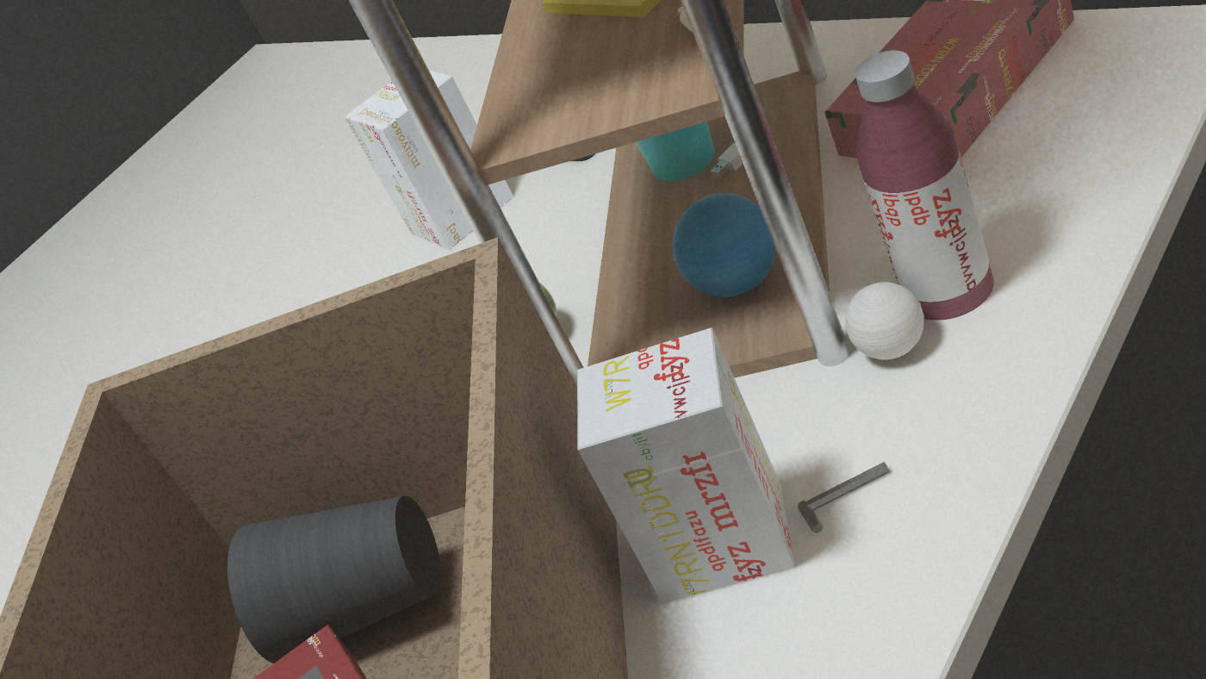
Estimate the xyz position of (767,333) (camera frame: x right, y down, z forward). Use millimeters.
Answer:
(102, -4, 877)

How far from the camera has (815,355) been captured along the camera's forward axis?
0.86 meters

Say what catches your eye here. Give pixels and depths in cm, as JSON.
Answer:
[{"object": "hex key", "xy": [837, 493], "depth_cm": 76.3}, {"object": "ball", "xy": [884, 320], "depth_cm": 80.3}]

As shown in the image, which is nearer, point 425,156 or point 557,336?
point 557,336

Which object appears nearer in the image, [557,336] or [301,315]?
[301,315]

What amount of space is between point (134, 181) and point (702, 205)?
0.80m

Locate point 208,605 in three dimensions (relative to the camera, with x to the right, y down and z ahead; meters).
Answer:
(-0.235, 0.159, 0.839)

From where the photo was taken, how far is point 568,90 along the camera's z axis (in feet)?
2.68

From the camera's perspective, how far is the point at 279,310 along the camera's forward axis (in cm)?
114.7

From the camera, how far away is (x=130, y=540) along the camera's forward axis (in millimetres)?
782

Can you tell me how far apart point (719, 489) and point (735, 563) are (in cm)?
5.6

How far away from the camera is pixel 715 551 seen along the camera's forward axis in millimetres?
731

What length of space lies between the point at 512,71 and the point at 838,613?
0.38 meters

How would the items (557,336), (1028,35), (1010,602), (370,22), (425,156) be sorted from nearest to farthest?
(370,22) < (557,336) < (1028,35) < (425,156) < (1010,602)

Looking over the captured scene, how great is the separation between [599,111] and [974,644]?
0.35 metres

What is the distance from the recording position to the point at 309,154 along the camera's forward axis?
1.35 meters

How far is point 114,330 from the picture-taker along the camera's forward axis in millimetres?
1229

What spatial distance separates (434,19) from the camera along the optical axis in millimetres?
3409
